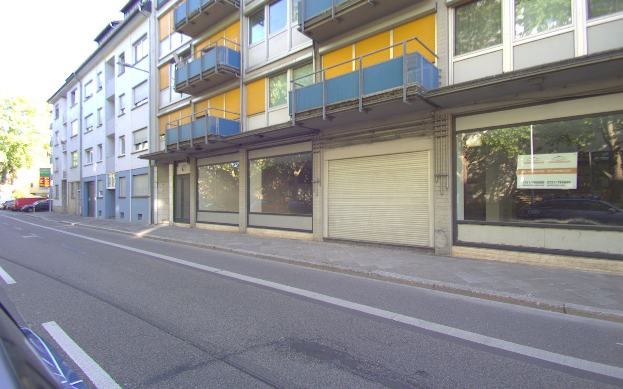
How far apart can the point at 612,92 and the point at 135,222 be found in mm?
22242

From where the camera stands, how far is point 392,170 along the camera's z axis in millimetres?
8879

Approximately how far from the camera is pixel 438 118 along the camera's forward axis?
793cm

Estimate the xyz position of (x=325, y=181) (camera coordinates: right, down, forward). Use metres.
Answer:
(0.60, -0.39, 10.43)

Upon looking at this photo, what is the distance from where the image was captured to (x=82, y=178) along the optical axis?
28.8 metres

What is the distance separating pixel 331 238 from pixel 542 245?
547 centimetres

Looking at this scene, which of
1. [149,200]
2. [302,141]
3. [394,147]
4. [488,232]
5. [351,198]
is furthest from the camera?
[149,200]

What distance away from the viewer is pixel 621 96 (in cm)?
588

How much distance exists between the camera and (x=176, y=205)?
674 inches

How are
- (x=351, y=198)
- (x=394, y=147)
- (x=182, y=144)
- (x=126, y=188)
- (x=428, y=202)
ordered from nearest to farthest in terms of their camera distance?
(x=428, y=202), (x=394, y=147), (x=351, y=198), (x=182, y=144), (x=126, y=188)

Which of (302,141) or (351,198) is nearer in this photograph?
(351,198)

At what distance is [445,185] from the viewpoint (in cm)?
784

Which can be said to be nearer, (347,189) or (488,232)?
(488,232)

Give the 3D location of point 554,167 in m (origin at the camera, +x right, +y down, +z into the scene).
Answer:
(5.04, -0.51, 6.59)

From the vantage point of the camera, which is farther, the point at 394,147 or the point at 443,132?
the point at 394,147

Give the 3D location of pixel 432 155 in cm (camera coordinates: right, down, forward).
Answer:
(317, -94, 815)

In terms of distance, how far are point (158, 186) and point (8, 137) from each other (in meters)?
78.3

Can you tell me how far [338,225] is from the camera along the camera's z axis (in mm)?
10113

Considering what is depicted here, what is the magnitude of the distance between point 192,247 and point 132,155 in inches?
506

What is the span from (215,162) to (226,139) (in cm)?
266

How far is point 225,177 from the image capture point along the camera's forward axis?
671 inches

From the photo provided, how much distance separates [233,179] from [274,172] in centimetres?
306

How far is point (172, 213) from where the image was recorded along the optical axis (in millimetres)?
17209
